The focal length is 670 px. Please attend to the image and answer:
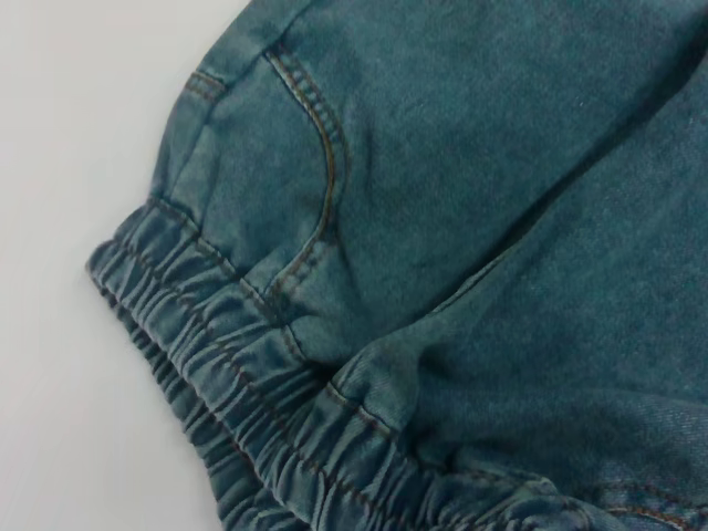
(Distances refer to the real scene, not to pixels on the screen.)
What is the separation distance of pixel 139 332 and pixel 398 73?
15.1 cm

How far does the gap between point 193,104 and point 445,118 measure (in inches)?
4.21

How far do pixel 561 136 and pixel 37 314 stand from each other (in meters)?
0.228

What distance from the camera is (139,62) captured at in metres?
0.302

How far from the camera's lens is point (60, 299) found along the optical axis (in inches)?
11.25

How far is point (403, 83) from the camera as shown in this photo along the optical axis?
28.2 cm

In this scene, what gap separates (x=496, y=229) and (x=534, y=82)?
0.064 meters

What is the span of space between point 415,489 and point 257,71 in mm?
182

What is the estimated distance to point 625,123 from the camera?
10.49 inches

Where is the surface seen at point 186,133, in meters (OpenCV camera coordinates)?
(-0.068, -0.058, 0.287)

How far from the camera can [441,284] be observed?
0.864ft

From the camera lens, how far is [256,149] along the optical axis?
28.3 centimetres

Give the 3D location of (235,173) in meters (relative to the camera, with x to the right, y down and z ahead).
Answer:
(-0.047, -0.040, 0.282)

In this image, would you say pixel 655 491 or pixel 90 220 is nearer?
pixel 655 491

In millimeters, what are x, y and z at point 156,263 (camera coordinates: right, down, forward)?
(-77, -2, 273)

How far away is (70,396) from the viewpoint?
0.277 m

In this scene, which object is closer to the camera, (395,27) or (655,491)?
(655,491)

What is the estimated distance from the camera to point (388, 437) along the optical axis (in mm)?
246

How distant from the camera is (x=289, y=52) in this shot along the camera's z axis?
291 mm

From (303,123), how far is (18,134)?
0.130 meters
